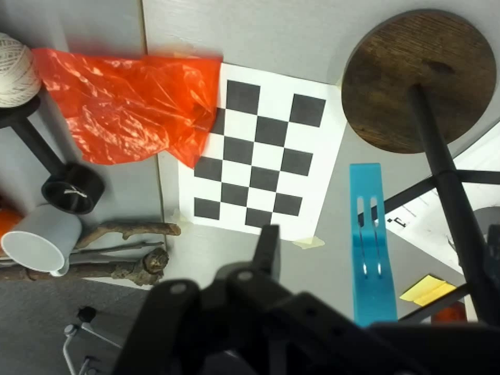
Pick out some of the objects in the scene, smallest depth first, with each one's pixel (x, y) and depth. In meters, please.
- red plastic bag: [115, 110]; 0.468 m
- white mug: [44, 240]; 0.562 m
- wooden stick: [127, 229]; 0.601 m
- yellow sticky note: [429, 288]; 0.668 m

